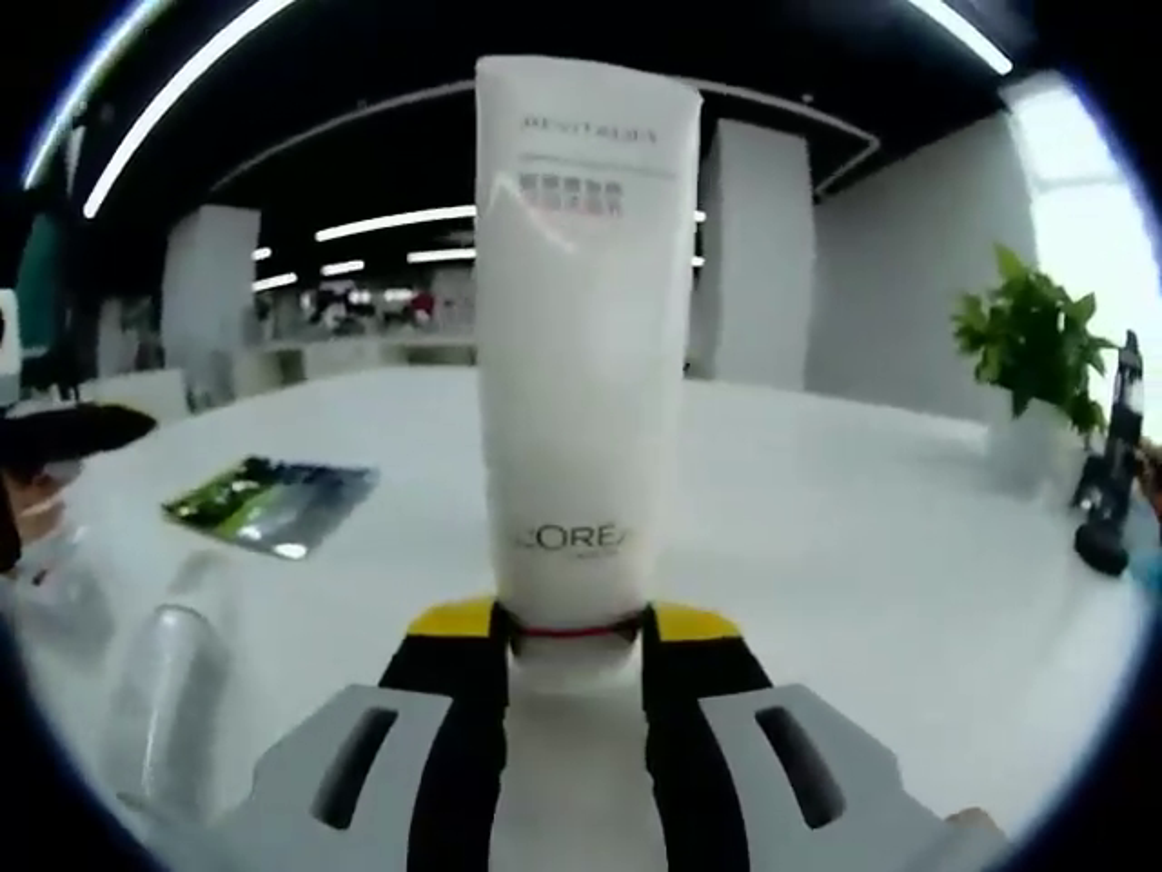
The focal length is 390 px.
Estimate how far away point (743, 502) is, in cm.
26.4
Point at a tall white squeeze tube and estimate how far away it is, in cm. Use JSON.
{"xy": [587, 146], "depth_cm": 6.4}
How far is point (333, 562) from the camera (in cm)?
16.3
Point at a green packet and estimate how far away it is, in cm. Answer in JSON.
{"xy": [273, 507], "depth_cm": 19.7}
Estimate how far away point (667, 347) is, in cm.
8.1
